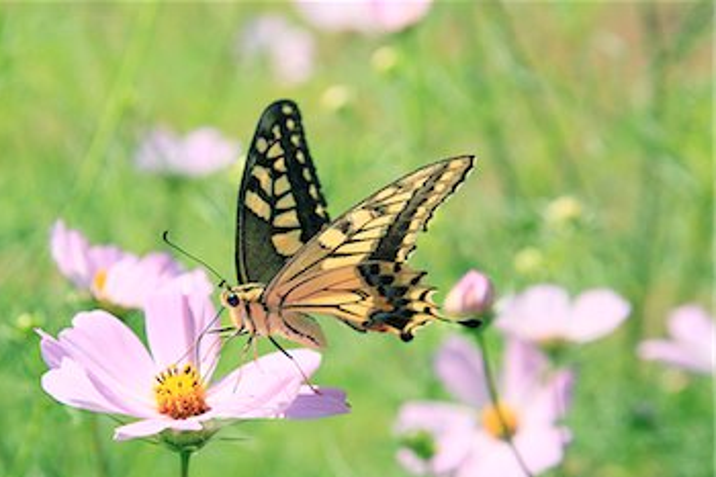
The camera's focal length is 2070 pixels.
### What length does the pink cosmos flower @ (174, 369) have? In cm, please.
7.0

